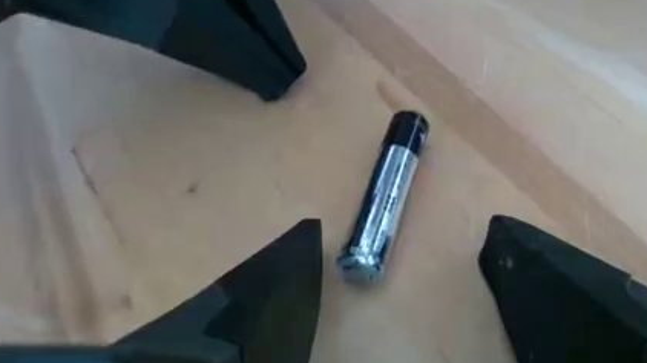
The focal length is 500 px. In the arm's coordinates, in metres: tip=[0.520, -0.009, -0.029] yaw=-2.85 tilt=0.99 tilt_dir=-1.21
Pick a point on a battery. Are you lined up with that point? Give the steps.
Battery: pixel (388, 196)
Spot straight below the gripper: (416, 248)
Gap right in the image ≈ -0.006 m
Gap up in the image ≈ 0.009 m
Image right, in the arm's axes = (cos(yaw), sin(yaw)) = (cos(-2.85), sin(-2.85)) = (-0.958, -0.287)
Image up, in the arm's axes = (-sin(yaw), cos(yaw)) = (0.287, -0.958)
Move = gap right · image right + gap up · image up = -0.006 · (-0.958, -0.287) + 0.009 · (0.287, -0.958) = (0.008, -0.007) m
Target = tip + move = (0.520, -0.009) + (0.008, -0.007) = (0.528, -0.016) m
Length of the move = √(0.008² + (-0.007)²) = 0.011 m
Lined up (within 0.02 m)? 0.011 < 0.02, so yes
